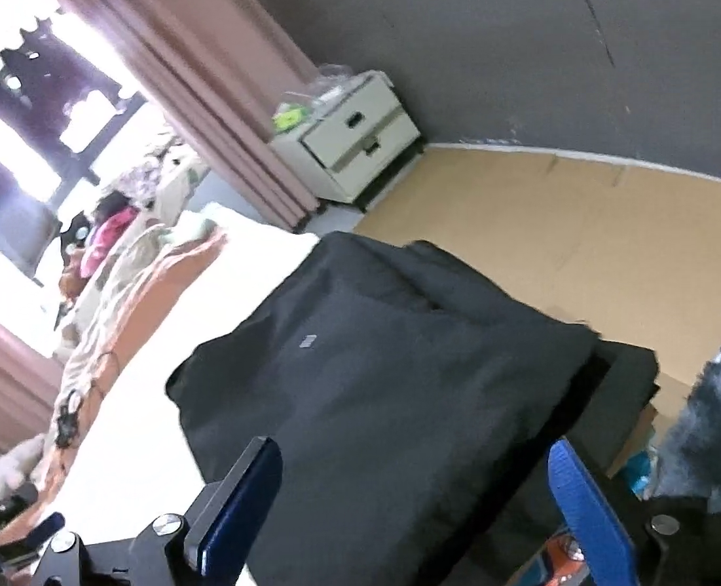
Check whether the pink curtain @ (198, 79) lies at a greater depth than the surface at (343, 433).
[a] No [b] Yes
b
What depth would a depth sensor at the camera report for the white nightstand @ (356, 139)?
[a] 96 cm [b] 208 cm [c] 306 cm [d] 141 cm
d
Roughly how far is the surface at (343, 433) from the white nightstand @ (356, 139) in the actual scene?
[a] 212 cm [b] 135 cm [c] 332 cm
b
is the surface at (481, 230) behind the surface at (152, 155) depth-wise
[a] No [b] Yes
a
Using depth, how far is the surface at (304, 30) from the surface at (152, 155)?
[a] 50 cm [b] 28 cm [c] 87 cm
c
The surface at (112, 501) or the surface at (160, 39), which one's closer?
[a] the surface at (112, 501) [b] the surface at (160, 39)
a
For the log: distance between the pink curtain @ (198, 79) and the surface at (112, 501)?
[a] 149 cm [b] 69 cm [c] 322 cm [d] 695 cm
a
